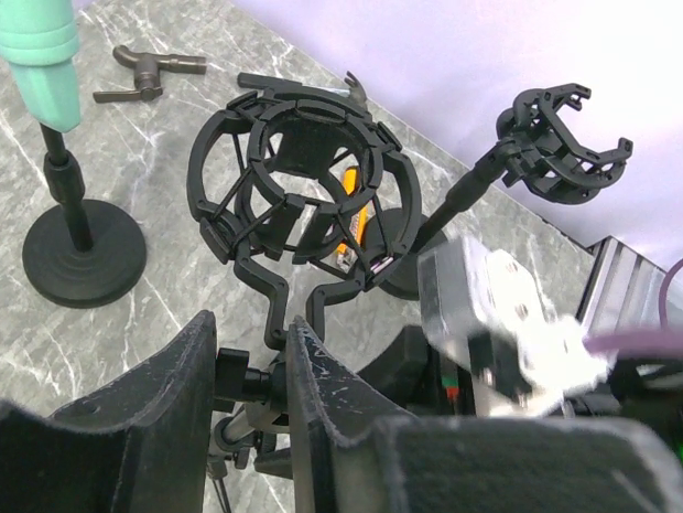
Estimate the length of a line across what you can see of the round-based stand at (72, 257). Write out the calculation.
True size ~ 10.8 cm
Edges: (24, 268), (144, 241)
Size in the image = sqrt((144 - 24)**2 + (268 - 241)**2) = 123 px
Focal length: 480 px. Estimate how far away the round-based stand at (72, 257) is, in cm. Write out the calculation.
Depth = focal length * true size / size in the image = 480 * 10.8 / 123 = 42.1 cm
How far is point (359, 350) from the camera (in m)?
0.476
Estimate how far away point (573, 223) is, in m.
0.634
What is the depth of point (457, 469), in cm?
3.2
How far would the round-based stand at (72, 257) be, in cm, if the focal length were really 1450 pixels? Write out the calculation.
Depth = focal length * true size / size in the image = 1450 * 10.8 / 123 = 127.3 cm
